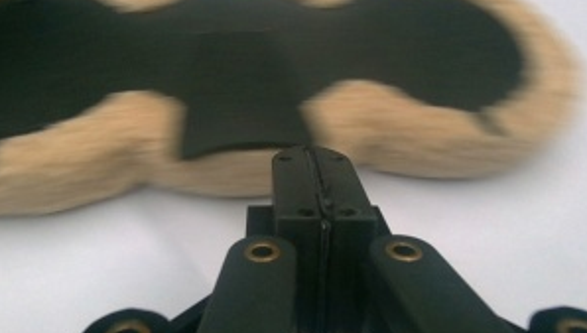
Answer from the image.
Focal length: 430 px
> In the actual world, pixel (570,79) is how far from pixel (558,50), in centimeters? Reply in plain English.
The vector from pixel (570,79) to pixel (558,50) has a length of 1.8 centimeters.
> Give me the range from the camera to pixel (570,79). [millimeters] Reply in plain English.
Along the camera's viewing axis, pixel (570,79) is 187 millimeters out.
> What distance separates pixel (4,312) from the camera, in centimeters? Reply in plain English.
The z-distance from the camera to pixel (4,312) is 13.3 centimeters.
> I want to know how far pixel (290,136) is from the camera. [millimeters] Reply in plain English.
The distance between the lens and pixel (290,136) is 141 millimeters.
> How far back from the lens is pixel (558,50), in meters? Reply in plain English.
Pixel (558,50) appears at a camera distance of 0.197 meters.
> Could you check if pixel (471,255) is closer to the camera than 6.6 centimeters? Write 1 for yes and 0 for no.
0
